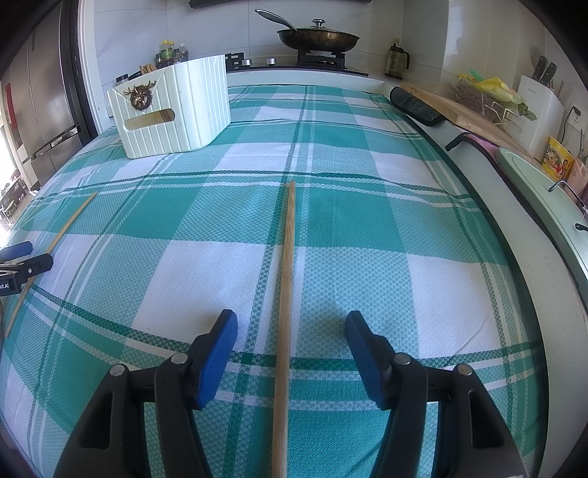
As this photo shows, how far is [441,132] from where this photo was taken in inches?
9.80

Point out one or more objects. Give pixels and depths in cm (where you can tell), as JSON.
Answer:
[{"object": "cream ribbed holder", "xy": [172, 107], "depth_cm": 20.4}, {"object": "cutting board", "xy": [453, 110], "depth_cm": 21.2}, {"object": "lidded frying pan", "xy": [317, 37]}, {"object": "knife block", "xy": [540, 107]}]

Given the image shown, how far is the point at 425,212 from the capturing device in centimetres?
17.9

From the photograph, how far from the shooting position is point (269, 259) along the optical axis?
0.488ft

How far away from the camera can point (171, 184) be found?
20.8 centimetres

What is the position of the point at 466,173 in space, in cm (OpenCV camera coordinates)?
(22.1, -10.1, 20.6)

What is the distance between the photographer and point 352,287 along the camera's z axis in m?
0.135

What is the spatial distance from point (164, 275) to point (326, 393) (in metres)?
0.126

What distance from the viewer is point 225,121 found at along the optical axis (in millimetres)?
297

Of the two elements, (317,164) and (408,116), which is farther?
(408,116)

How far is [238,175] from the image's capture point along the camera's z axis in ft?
0.698

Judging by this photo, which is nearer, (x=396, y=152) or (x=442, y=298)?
(x=442, y=298)

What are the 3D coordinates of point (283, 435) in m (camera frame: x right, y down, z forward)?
(-0.003, 0.085, 0.081)

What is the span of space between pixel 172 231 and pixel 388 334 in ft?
0.566

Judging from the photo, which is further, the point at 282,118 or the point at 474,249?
the point at 282,118

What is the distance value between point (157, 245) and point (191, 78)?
198 mm

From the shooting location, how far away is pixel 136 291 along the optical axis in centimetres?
12.9

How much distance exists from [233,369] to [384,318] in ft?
0.294
